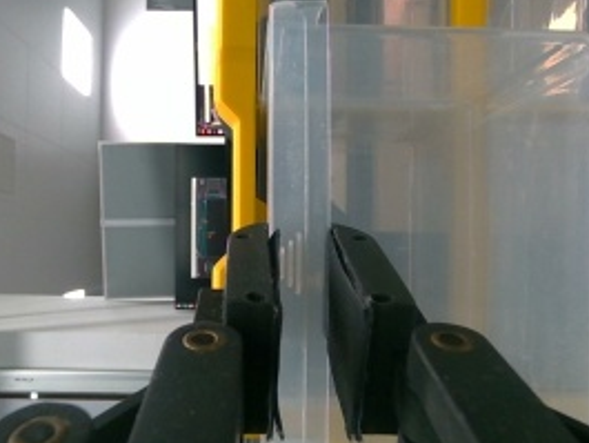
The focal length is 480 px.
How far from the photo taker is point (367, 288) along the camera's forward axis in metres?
0.079

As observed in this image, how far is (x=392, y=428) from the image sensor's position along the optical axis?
81 mm

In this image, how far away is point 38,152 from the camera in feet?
10.319

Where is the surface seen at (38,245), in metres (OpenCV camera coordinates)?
(-1.719, 0.164, 3.079)

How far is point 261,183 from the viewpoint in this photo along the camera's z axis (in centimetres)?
19.5

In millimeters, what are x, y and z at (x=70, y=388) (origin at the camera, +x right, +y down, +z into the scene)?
(-633, 470, 1285)

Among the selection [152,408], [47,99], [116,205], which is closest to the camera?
[152,408]

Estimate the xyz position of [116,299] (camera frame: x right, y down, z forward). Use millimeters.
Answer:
(-753, 329, 1962)

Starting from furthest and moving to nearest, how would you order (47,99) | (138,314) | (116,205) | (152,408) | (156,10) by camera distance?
(156,10) → (47,99) → (116,205) → (138,314) → (152,408)

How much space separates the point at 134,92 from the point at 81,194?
0.951m

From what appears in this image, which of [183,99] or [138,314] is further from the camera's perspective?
[183,99]

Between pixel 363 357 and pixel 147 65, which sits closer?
pixel 363 357

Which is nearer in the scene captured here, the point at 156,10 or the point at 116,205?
the point at 116,205

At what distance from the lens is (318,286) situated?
88 millimetres

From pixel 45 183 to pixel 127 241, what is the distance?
5.392ft

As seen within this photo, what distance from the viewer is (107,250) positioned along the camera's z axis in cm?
195.3

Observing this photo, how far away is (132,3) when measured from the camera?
3928mm

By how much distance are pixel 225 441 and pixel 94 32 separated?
441.9 centimetres

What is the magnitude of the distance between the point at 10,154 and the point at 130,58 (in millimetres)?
1444

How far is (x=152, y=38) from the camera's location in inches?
154.18

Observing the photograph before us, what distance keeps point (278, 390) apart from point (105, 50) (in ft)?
14.284

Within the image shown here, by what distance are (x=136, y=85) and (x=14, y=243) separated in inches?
66.50

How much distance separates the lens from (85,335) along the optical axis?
130.2cm
